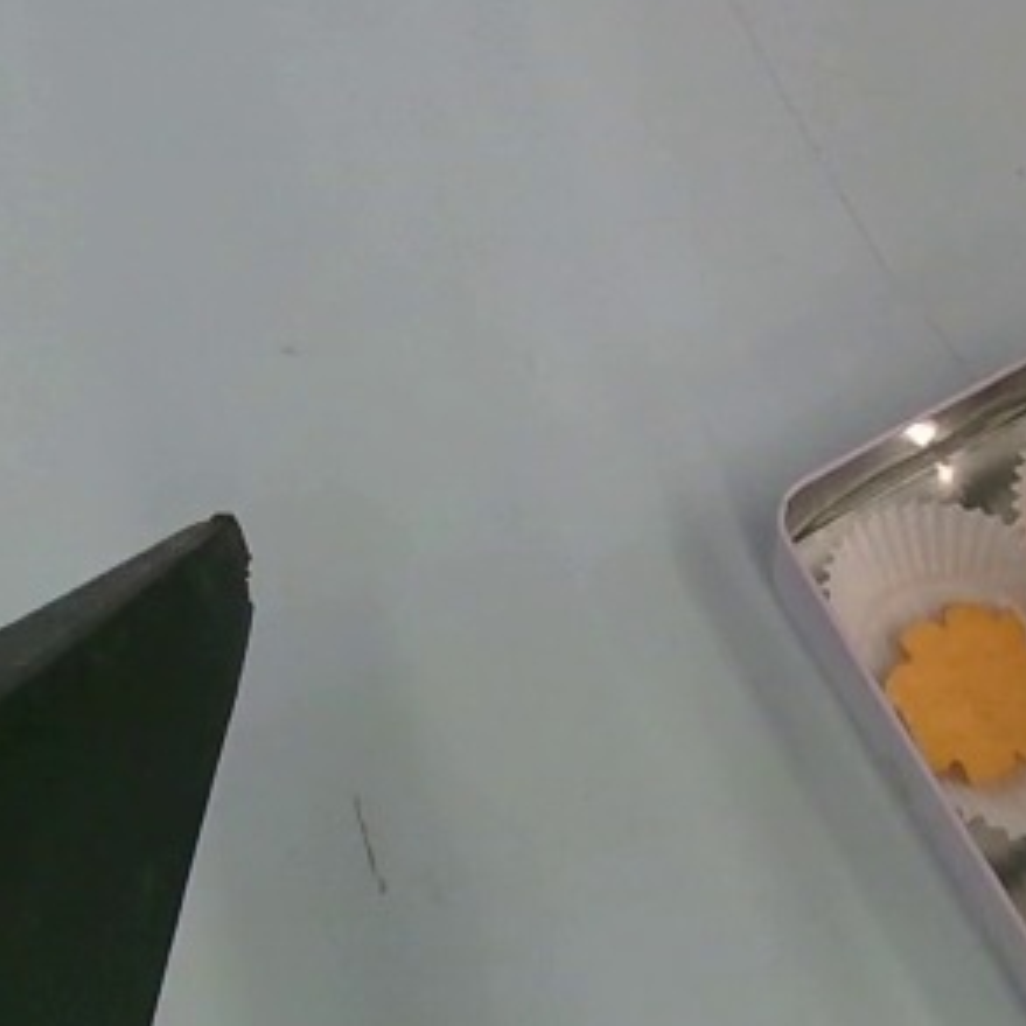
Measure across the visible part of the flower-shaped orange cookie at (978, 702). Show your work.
Real span ≈ 4.3 cm
Edge pixels: (931, 614), (1018, 775)
Apparent span = √((1018 - 931)² + (775 - 614)²) = 183 px
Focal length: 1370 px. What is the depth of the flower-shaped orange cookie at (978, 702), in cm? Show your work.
Depth = focal length × real span / apparent span = 1370 × 4.3 / 183 = 32.2 cm
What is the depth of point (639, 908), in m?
0.338
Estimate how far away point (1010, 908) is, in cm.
30.2
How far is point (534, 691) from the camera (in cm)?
36.1
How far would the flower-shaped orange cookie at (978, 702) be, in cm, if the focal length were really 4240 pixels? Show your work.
Depth = focal length × real span / apparent span = 4240 × 4.3 / 183 = 99.6 cm
